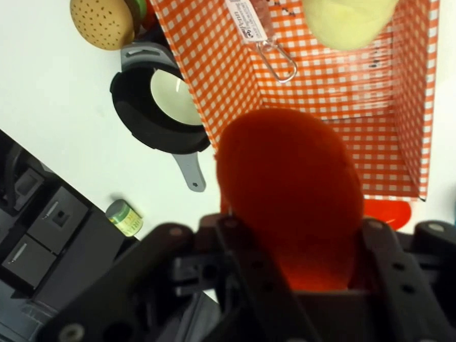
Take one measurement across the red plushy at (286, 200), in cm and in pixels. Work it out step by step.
True size ≈ 5.0 cm
Edges: (222, 207), (362, 193)
Size in pixels = √((362 − 222)² + (207 − 193)²) = 141 px
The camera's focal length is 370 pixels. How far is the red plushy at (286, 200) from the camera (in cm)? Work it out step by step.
Depth = focal length × true size ÷ size in pixels = 370 × 5.0 ÷ 141 = 13.1 cm
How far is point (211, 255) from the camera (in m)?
0.10
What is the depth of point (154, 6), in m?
0.28
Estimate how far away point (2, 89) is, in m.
0.60
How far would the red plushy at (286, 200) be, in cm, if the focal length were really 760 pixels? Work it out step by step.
Depth = focal length × true size ÷ size in pixels = 760 × 5.0 ÷ 141 = 27.0 cm
